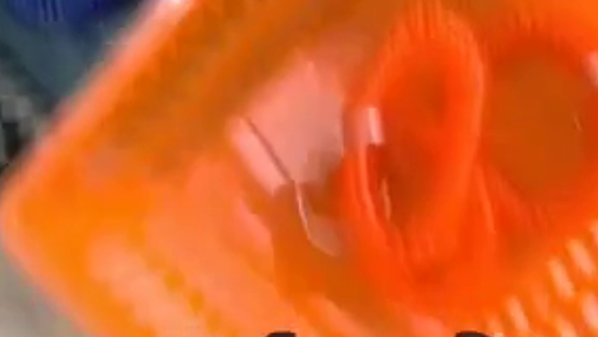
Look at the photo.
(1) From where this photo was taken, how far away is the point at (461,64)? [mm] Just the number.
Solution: 159
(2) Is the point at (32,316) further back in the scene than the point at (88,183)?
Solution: Yes.
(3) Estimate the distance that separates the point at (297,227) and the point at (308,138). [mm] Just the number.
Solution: 24
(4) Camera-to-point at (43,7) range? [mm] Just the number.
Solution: 194
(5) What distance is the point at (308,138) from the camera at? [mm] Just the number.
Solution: 188
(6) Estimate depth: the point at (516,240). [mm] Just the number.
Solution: 176
